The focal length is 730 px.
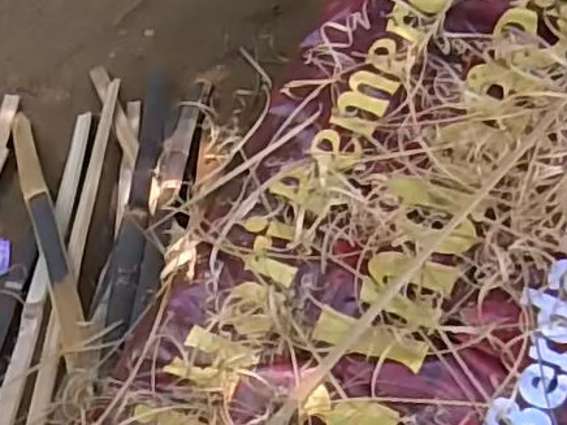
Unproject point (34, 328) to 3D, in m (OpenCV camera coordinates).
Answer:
(-0.361, 0.168, 1.045)

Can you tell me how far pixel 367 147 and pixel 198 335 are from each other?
0.272m

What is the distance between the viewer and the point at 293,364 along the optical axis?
0.660m

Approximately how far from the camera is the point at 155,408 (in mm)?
647

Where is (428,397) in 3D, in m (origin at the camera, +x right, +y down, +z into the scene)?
(0.126, 0.162, 0.648)

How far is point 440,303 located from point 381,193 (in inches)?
5.46

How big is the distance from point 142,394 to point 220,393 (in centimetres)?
6.9

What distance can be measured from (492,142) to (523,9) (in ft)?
0.649

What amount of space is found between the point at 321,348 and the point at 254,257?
119 mm

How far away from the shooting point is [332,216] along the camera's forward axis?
747mm

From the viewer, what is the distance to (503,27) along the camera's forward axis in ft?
2.829

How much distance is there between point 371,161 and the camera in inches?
30.58

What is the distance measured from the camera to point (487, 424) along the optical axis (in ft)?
2.104

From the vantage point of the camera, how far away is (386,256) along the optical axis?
718 mm

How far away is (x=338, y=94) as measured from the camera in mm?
839

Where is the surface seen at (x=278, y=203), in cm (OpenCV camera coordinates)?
(-0.5, -0.9, 74.8)

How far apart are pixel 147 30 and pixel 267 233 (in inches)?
34.38

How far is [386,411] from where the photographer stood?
2.085ft
